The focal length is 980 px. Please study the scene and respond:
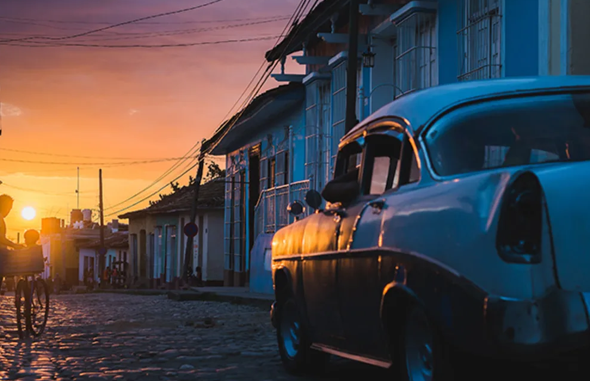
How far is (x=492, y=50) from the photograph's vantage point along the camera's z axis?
1284cm

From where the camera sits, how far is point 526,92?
5225 mm

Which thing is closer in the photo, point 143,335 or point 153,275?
point 143,335

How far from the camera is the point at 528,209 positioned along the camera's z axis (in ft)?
12.9

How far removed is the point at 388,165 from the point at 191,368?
310cm

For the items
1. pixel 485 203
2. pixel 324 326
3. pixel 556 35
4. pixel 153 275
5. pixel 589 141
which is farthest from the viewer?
pixel 153 275

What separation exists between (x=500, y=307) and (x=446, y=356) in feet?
2.05

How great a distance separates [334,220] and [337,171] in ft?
2.84

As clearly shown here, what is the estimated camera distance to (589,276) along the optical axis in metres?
3.87

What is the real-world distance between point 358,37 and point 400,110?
12.0 metres

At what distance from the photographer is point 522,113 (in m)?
5.13

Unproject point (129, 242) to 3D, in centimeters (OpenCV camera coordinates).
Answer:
(-1051, 329, 6252)

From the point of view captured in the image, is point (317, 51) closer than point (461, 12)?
No

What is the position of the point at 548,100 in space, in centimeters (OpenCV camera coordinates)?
(133, -47, 519)

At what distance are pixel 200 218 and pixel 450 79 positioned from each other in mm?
31553

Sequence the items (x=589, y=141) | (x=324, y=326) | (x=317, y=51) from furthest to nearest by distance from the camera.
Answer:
(x=317, y=51) > (x=324, y=326) > (x=589, y=141)

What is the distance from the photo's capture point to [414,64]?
51.9 ft

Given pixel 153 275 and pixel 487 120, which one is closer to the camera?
pixel 487 120

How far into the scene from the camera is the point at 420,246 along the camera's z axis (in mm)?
4560

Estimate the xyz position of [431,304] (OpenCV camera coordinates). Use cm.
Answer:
(61, 51, 440)

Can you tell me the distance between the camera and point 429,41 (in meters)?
15.4

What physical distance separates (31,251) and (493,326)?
27.5ft

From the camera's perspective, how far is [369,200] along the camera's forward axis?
5.75 m
